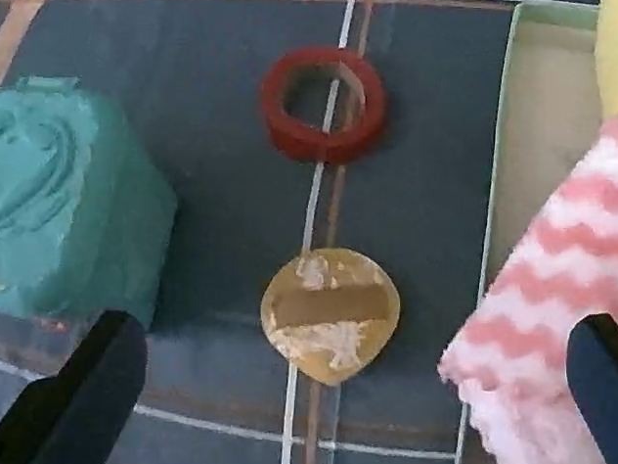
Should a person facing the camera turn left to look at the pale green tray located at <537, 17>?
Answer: Yes
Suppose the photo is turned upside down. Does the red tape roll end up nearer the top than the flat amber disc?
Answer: No
